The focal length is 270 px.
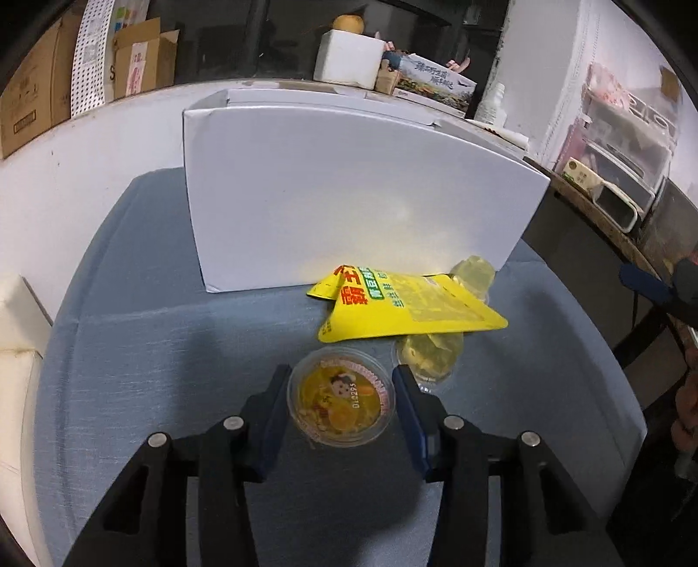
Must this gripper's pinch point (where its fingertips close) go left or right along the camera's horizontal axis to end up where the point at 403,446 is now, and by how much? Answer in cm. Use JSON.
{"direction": "right", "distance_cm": 3.1}

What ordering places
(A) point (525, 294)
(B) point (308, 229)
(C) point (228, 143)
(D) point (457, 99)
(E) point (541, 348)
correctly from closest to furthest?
(C) point (228, 143) → (B) point (308, 229) → (E) point (541, 348) → (A) point (525, 294) → (D) point (457, 99)

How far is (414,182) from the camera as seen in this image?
148mm

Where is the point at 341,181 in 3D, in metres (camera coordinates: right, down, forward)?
(-0.002, -0.066, 0.136)

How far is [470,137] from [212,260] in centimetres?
31.2

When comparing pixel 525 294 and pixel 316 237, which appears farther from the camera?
pixel 525 294

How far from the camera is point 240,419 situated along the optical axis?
0.253 ft

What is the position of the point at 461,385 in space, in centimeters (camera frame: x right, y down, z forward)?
(7.6, 5.4, 15.7)

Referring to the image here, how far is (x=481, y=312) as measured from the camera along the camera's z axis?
6.54 inches

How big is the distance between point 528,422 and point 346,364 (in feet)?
0.468

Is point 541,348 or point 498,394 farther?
point 541,348

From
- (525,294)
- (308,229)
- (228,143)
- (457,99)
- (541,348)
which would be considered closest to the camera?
(228,143)

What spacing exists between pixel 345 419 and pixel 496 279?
22.7 centimetres

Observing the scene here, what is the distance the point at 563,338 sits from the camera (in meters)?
0.212

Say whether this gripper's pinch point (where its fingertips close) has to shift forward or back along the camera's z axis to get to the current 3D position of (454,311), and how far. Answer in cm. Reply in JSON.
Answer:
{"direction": "forward", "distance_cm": 2.3}

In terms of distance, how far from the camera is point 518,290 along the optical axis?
24.6 cm

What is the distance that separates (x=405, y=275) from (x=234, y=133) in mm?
138

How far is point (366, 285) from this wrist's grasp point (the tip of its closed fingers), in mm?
53

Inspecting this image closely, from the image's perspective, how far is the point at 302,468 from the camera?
10.8cm

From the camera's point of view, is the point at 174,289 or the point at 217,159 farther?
the point at 174,289

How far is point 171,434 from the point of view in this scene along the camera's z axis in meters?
0.102

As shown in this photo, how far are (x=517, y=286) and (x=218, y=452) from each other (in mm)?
301

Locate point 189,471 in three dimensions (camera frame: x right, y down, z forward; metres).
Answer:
(-0.049, 0.054, 0.062)

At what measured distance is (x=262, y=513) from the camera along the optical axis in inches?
3.49

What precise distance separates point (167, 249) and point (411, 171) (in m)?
0.198

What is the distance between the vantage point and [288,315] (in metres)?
0.169

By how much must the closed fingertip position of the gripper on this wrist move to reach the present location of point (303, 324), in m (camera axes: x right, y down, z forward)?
(-0.026, -0.021, 0.036)
